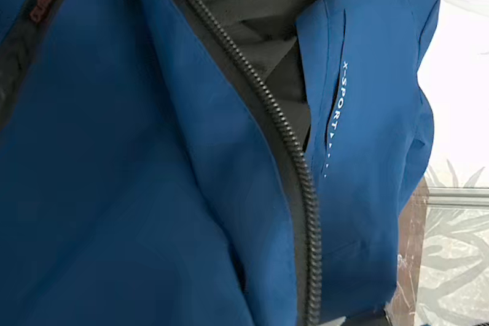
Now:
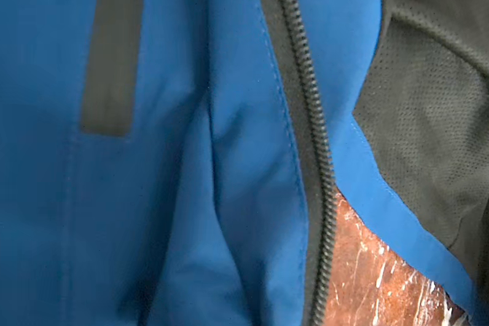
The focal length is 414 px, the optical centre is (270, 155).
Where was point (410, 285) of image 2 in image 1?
out of view
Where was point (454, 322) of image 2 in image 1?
out of view
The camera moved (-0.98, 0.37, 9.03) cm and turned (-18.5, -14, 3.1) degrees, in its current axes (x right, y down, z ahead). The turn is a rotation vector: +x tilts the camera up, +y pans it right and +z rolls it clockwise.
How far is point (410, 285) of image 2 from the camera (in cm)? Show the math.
Same point in image 1: out of view, so can't triangulate
Estimated depth ≈ 27.6 cm
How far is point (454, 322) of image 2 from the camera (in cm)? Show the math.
Same point in image 1: out of view, so can't triangulate
Estimated depth ≈ 34.5 cm
